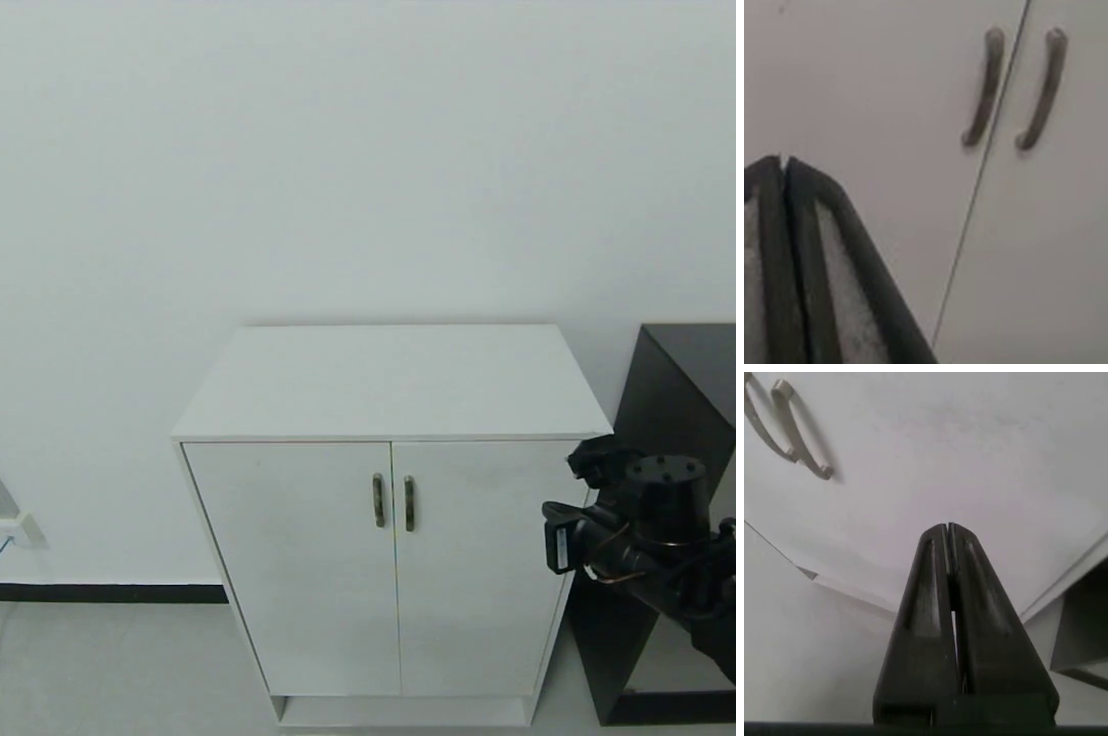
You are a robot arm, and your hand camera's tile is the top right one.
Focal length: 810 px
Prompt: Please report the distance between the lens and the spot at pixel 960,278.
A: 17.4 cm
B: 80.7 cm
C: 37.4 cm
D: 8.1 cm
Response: B

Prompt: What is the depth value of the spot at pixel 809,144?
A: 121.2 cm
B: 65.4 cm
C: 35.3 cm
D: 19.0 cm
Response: B

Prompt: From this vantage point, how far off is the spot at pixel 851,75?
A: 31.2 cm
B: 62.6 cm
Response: B

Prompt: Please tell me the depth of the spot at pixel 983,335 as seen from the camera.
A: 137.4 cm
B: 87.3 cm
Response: B

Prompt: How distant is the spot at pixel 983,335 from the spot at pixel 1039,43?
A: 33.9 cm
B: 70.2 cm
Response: A

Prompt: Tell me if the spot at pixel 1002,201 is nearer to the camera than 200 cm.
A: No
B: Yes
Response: B

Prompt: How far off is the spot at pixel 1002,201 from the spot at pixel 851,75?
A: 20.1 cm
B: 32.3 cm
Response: A

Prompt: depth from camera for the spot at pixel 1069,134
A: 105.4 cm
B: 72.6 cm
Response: B

